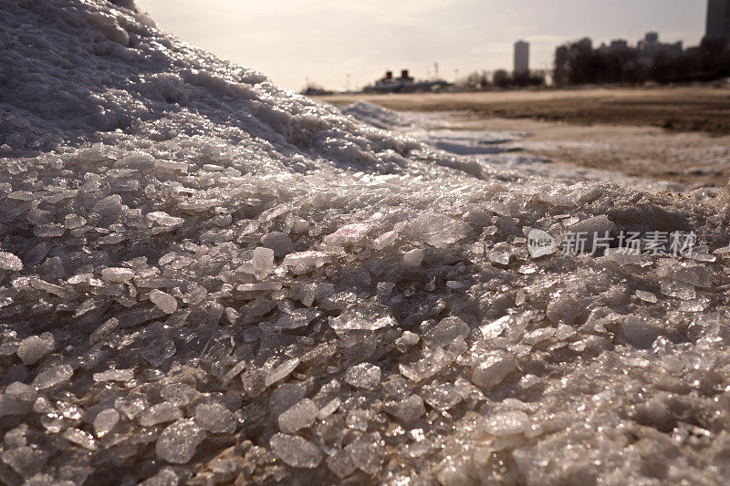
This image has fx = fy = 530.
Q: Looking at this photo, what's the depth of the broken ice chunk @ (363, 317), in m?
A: I'd estimate 0.556 meters.
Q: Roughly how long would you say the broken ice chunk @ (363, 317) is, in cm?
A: Around 6.5 centimeters, longest side.
